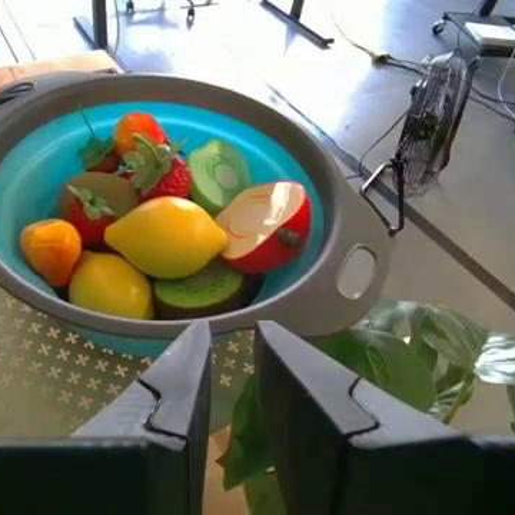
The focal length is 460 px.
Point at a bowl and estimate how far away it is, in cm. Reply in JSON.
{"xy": [22, 135], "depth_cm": 26.5}
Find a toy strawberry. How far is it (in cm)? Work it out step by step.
Pixel: (92, 215)
Edges: (71, 186), (104, 238)
Apparent size = sqrt((104 - 71)^2 + (238 - 186)^2) = 62 px
True size: about 3.2 cm
Distance = focal length * true size / apparent size = 460 * 3.2 / 62 = 23.7 cm
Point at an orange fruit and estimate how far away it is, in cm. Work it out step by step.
Pixel: (50, 238)
Edges: (28, 225), (73, 266)
Apparent size = sqrt((73 - 28)^2 + (266 - 225)^2) = 61 px
True size: about 3.0 cm
Distance = focal length * true size / apparent size = 460 * 3.0 / 61 = 22.6 cm
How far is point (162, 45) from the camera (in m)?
2.760
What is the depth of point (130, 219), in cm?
23.8
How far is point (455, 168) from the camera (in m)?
2.197
